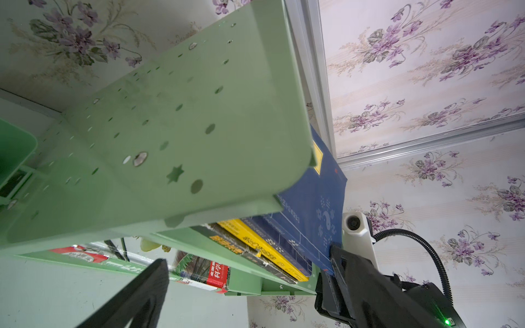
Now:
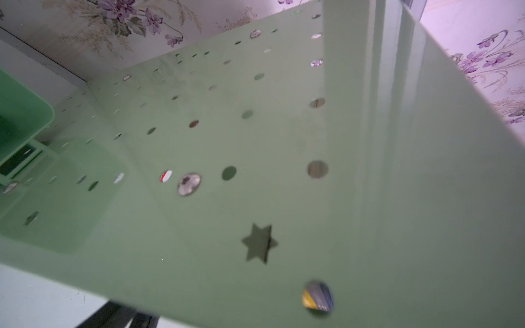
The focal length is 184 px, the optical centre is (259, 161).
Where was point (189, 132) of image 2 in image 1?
[142, 129]
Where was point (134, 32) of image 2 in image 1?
[96, 61]
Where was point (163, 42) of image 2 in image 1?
[125, 64]
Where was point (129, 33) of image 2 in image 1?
[92, 62]
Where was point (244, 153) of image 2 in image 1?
[172, 130]
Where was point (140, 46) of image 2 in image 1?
[104, 71]
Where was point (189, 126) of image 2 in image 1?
[142, 125]
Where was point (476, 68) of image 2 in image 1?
[398, 38]
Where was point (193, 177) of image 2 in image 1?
[142, 154]
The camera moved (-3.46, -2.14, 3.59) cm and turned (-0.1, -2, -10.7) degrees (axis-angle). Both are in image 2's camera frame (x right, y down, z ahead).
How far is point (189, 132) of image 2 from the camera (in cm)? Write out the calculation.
In image 1: (142, 129)
Lens distortion: small
With the camera's turn undone = (142, 129) rotated by (0.1, 2, 10.7) degrees = (159, 109)
Disparity in x = 159 − 189 = -30 px
Pixels from centre = 159 − 259 = -100 px
Depth = (focal length × move right − pixels from centre × move ahead) / disparity = (184 × (-3.46) − (-100) × 3.59) / (-30) = (-636.64 − (-359)) / (-30) = -277.64 / (-30) = 9.3 cm
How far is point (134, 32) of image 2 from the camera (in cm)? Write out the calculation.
In image 1: (96, 61)
Lens distortion: small, but non-square pixels can throw off triangulation
Depth ≈ 23.2 cm
